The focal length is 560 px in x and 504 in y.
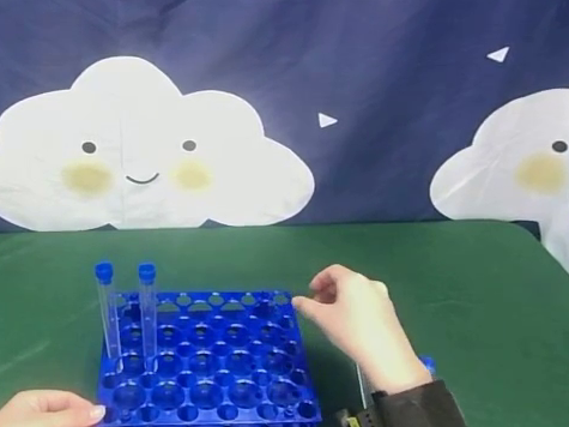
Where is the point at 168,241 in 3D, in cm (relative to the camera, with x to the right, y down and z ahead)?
(-16.3, 4.4, 78.3)

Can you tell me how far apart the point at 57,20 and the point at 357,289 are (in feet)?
1.472

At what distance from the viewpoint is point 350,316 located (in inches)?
19.91

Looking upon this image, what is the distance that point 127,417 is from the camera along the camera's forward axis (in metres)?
0.518

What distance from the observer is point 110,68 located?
0.641 meters

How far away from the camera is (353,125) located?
75.2 cm

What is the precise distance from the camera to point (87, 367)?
591 millimetres

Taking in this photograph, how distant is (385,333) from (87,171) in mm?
442

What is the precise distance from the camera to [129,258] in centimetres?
74.3

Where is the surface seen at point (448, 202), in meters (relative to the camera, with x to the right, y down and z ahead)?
(0.228, -0.019, 0.859)

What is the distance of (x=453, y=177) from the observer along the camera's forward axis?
835 mm

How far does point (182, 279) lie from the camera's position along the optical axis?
701 millimetres

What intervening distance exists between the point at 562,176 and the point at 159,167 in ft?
1.771

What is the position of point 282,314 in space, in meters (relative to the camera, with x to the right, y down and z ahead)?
(-0.005, 0.122, 0.636)

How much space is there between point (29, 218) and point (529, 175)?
0.699m

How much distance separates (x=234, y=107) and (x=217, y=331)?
1.001ft

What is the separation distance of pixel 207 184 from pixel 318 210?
0.170 metres

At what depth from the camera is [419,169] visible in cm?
81.9
